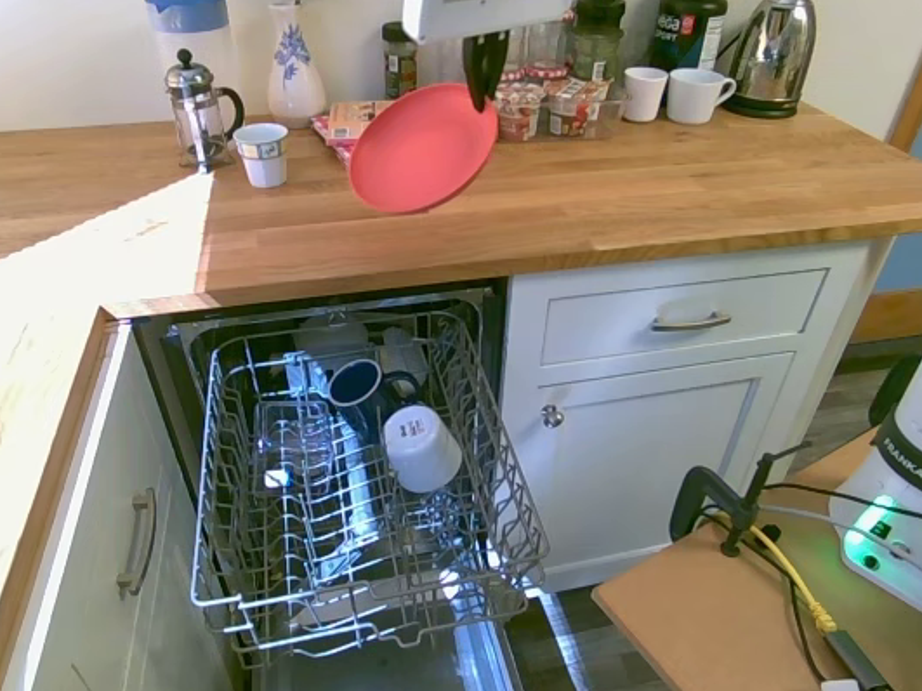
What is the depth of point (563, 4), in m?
0.775
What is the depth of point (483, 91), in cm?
81.4
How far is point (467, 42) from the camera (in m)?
0.768
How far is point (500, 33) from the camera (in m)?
0.772
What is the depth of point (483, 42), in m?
0.769
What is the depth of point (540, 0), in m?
0.759
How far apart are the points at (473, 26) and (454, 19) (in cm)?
2.6
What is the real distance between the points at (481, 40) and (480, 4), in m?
0.044
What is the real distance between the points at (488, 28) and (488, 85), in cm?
7.2
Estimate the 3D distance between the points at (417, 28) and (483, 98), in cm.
13.6
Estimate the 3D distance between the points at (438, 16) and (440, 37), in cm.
2.2
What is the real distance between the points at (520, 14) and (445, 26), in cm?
9.3
